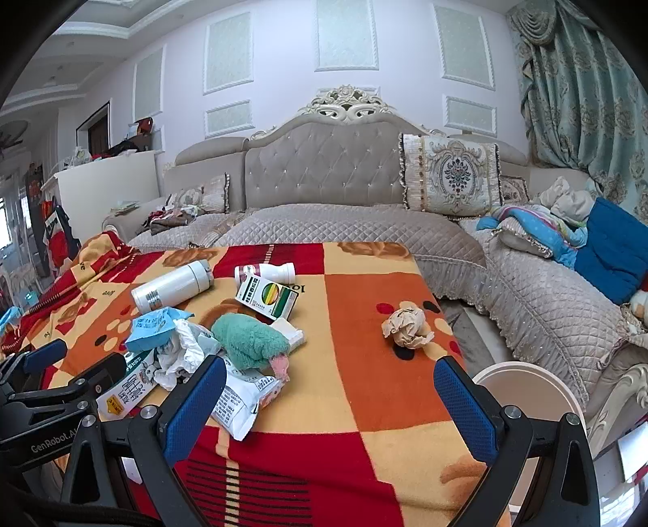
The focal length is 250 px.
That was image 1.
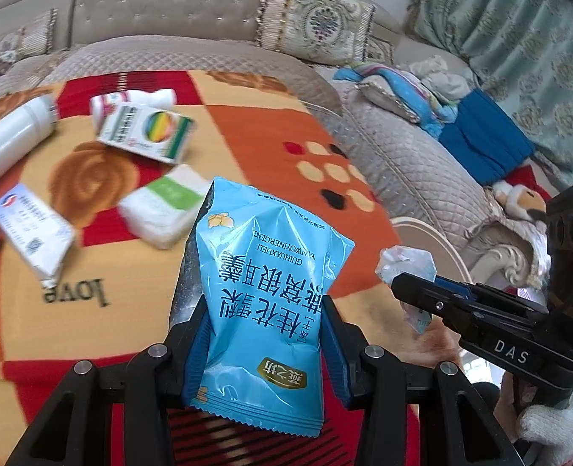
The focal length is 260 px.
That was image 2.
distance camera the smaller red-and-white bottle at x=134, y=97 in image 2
0.246 meters
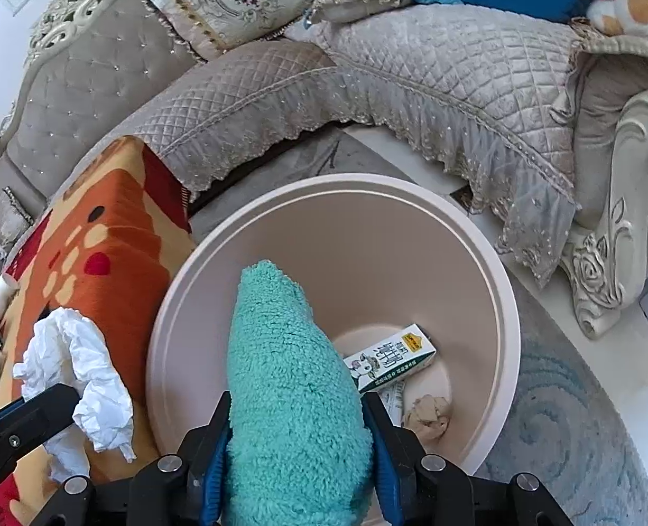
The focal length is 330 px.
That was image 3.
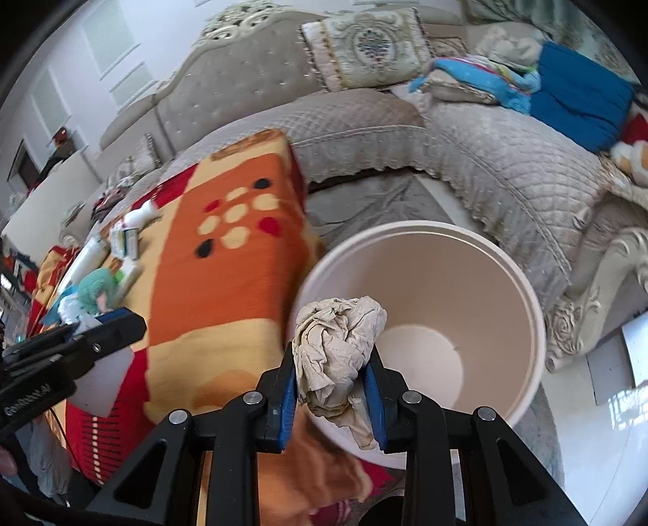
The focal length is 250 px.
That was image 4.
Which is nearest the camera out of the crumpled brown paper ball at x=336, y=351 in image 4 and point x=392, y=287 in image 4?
The crumpled brown paper ball at x=336, y=351 in image 4
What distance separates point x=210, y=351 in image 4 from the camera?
0.174 meters
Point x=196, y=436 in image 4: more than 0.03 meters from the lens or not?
Yes
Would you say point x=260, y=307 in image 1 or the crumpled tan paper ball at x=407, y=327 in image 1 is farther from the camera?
Point x=260, y=307 in image 1
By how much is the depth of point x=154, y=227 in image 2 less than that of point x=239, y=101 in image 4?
0.949 meters
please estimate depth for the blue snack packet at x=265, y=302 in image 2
0.106 meters
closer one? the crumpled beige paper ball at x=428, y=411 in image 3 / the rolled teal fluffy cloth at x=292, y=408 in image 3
The rolled teal fluffy cloth
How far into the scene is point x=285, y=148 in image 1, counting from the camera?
1.497 meters
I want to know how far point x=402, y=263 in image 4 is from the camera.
0.320 meters
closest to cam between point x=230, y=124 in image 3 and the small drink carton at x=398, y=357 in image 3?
The small drink carton at x=398, y=357 in image 3
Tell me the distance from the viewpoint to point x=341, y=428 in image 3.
0.080 meters
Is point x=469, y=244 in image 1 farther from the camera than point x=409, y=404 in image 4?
Yes
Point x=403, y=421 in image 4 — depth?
0.069 meters
